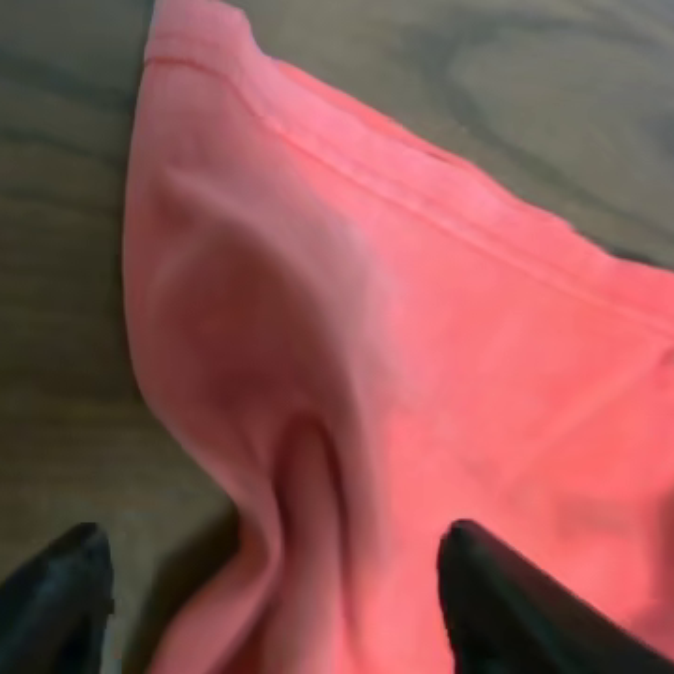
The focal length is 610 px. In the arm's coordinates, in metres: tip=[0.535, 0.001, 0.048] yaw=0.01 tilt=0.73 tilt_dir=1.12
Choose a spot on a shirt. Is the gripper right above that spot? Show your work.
Shirt: at (424, 375)
Where the gripper would land: (189, 519)
Gap right in the image ≈ 0.064 m
Gap up in the image ≈ 0.037 m
Image right, in the arm's axes = (cos(yaw), sin(yaw)) = (cos(0.01), sin(0.01)) = (1.000, 0.010)
Image up, in the arm's axes = (-sin(yaw), cos(yaw)) = (-0.010, 1.000)
Move = gap right * image right + gap up * image up = 0.064 * (1.000, 0.010) + 0.037 * (-0.010, 1.000) = (0.064, 0.038) m
New position = tip + move = (0.535, 0.001) + (0.064, 0.038) = (0.599, 0.039) m
Distance to move = sqrt(0.064^2 + 0.038^2) = 0.074 m
Lined up (within 0.02 m)? 0.074 >= 0.02, so no
